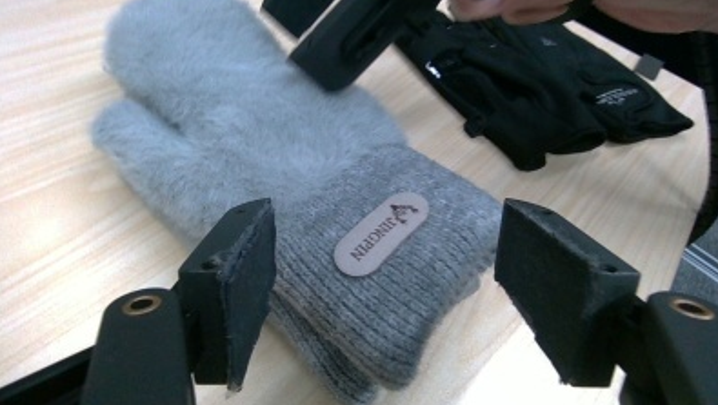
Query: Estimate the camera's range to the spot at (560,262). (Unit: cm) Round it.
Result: Approximately 8 cm.
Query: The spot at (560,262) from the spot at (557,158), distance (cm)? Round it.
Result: It's about 22 cm.
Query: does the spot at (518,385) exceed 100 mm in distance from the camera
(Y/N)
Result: Y
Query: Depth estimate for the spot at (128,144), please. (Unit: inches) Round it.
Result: The camera is 7 in from the spot at (128,144).
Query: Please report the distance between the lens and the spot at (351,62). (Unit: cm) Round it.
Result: Approximately 14 cm.
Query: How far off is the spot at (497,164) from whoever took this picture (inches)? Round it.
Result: Roughly 10 in.
